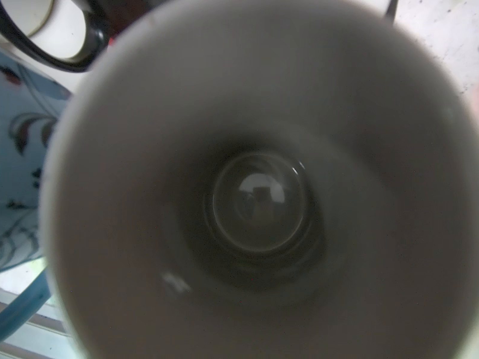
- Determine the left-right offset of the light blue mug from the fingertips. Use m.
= left: 0.066
